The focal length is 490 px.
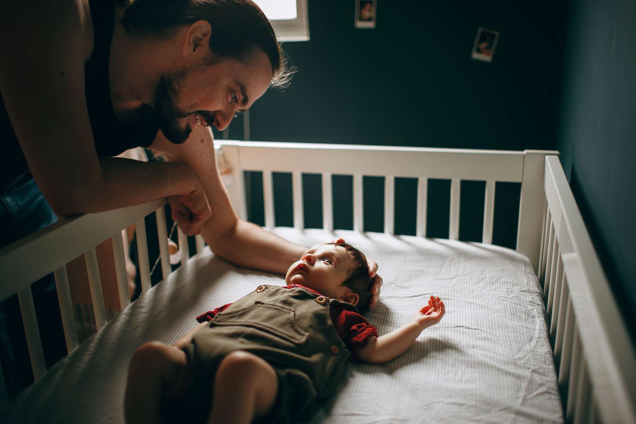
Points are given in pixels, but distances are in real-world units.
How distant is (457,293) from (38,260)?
99 centimetres

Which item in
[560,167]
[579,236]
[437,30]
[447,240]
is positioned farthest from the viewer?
[437,30]

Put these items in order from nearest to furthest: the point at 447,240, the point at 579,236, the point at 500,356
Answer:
the point at 579,236 → the point at 500,356 → the point at 447,240

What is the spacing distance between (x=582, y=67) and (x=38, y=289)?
163 centimetres

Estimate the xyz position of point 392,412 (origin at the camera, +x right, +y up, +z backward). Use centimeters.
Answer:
(14, -36, -90)

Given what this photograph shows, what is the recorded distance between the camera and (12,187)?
118 centimetres

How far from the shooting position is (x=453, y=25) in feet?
6.60

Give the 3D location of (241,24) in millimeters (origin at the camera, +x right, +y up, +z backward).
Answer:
(-167, 410, -1075)

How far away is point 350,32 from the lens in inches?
84.5

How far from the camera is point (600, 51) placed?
1152 mm

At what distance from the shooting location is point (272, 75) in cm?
118

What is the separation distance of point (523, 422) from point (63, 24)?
106 centimetres

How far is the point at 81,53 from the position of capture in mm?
896

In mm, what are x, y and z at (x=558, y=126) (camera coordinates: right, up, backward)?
(885, 315, -1817)

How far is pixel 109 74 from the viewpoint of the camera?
102cm

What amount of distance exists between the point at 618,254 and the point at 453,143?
1291 mm

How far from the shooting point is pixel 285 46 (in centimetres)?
227

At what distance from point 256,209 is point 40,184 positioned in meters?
1.66

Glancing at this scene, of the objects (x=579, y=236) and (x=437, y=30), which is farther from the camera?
(x=437, y=30)

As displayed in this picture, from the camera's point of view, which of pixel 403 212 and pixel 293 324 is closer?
pixel 293 324

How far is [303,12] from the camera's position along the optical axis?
2178 mm

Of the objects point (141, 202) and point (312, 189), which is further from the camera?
point (312, 189)

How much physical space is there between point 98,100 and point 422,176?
3.42ft
